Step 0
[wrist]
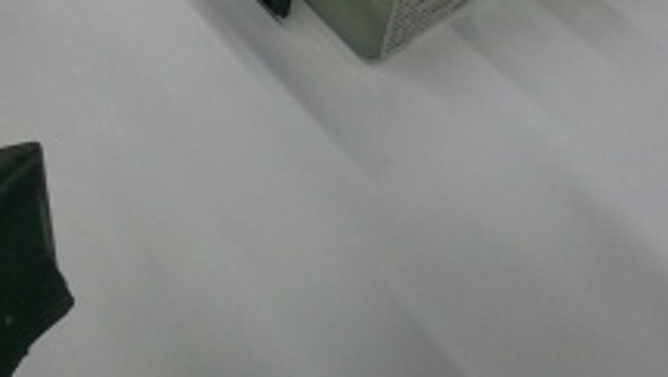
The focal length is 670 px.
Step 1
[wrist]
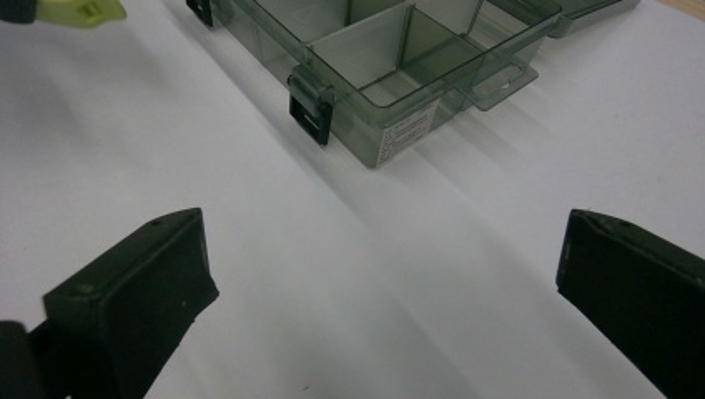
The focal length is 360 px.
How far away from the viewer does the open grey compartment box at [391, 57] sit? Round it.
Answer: 0.20 meters
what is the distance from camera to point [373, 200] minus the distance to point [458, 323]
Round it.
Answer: 0.03 meters
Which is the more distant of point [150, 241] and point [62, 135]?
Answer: point [62, 135]
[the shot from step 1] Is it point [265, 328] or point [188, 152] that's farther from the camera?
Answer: point [188, 152]
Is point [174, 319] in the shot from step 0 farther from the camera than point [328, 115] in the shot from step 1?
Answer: no
